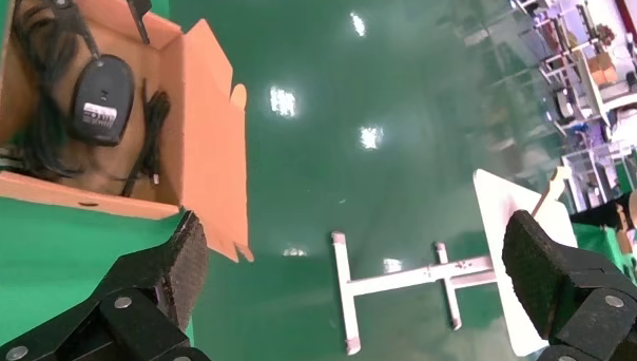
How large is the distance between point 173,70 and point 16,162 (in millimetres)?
213

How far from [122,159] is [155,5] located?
9.54 inches

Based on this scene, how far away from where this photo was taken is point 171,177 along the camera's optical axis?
1.761 feet

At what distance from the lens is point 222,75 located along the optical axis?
0.684 m

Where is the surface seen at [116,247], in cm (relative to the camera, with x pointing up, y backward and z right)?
(-7.2, -49.2, -21.7)

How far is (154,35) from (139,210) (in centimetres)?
23.2

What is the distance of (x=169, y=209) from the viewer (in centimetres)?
49.1

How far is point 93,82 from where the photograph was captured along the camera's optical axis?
48.0 cm

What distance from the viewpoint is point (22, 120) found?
0.454 metres

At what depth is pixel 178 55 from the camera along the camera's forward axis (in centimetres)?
57.7

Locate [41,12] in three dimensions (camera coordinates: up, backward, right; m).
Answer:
(0.175, -0.484, -0.288)

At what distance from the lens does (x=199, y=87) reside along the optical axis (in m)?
0.601

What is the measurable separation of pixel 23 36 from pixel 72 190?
17.7cm

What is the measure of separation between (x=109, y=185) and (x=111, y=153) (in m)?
0.037

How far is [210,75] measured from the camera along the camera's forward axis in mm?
636

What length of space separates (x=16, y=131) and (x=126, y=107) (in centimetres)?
10.4

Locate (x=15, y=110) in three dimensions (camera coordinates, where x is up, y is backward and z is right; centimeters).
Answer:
(6.8, -45.1, -29.6)

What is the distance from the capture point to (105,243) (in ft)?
1.595
